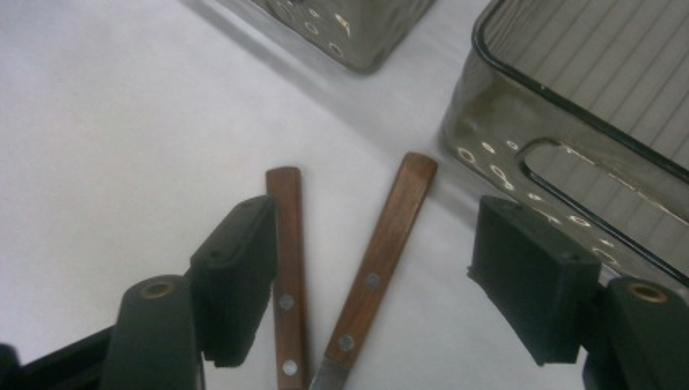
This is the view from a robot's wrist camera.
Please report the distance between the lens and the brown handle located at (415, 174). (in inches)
6.3 inches
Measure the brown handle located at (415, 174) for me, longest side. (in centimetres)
9.6 centimetres
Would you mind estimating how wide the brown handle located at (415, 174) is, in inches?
0.6 inches
